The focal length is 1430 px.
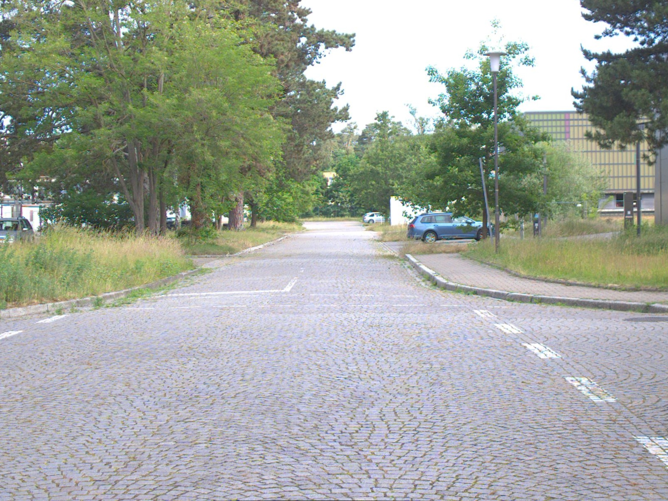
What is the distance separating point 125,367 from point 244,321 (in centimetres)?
541

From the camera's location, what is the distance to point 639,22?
41070 millimetres

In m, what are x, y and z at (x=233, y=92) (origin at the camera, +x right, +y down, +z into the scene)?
(-3.51, -5.47, 49.70)

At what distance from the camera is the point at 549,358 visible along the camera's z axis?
13720 millimetres

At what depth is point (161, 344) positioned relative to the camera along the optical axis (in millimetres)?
15623

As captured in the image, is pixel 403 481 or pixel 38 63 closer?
pixel 403 481

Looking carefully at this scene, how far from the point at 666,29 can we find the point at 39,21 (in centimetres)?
2455

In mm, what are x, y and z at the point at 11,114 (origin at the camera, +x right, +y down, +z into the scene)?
(-14213, -5956, 62918)

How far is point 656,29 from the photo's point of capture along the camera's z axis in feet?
120

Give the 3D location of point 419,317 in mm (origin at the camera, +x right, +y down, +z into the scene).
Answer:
(1165, 897, 19453)

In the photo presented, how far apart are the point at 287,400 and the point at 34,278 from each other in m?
11.7

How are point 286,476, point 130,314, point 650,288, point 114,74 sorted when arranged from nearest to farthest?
point 286,476, point 130,314, point 650,288, point 114,74

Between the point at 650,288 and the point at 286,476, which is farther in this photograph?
the point at 650,288

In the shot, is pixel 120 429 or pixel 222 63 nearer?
pixel 120 429

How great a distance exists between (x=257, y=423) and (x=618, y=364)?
4677mm

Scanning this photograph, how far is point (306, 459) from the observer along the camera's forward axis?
327 inches

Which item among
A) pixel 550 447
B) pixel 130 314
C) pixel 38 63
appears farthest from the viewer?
pixel 38 63

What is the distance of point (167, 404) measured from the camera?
35.5ft

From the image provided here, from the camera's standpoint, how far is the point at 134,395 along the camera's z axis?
11.3 m

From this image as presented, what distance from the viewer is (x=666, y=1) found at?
37.3 m

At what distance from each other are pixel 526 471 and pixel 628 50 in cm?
3296

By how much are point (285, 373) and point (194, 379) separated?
36.1 inches

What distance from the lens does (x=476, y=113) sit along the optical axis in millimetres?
48601
